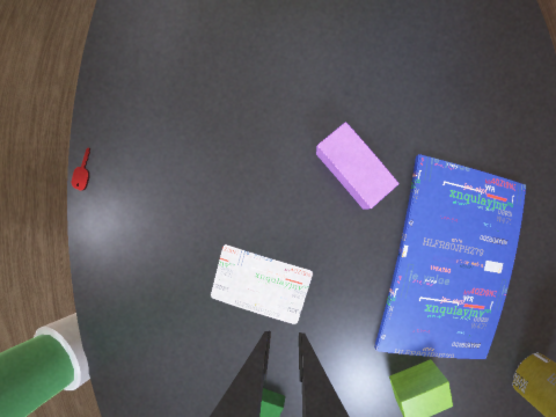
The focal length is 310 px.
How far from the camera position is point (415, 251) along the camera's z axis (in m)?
0.255

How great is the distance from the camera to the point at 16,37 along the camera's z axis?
394 millimetres

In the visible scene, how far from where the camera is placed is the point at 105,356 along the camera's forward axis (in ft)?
0.977

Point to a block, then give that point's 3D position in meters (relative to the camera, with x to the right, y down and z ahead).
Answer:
[356, 167], at (0.061, -0.032, 0.233)

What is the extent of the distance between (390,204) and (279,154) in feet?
0.365

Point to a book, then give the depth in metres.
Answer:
(452, 262), 0.250 metres

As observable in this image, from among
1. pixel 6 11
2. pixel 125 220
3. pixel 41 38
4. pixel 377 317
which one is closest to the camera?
pixel 377 317

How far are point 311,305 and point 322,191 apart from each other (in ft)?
0.344

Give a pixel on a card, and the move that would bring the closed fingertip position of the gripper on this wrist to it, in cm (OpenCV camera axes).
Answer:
[261,284], offset (-1.9, -0.4, 10.8)

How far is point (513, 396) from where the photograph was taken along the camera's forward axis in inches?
9.65

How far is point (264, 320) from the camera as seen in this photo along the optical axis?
27.8 centimetres

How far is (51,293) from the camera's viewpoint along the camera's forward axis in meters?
0.534

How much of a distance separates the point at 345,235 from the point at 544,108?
11.18 inches

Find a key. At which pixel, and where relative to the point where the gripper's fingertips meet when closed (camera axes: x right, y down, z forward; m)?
[81, 174], offset (-0.225, -0.112, 0.129)

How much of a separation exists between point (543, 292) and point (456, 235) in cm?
15.0

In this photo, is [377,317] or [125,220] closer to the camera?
[377,317]

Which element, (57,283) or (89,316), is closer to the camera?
(89,316)

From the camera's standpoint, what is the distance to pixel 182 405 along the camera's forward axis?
0.287 metres

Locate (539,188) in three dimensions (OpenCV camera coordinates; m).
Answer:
(0.282, -0.022, 0.248)

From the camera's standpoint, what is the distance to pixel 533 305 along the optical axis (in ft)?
0.809

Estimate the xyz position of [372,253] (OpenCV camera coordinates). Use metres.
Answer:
(0.085, 0.041, 0.268)
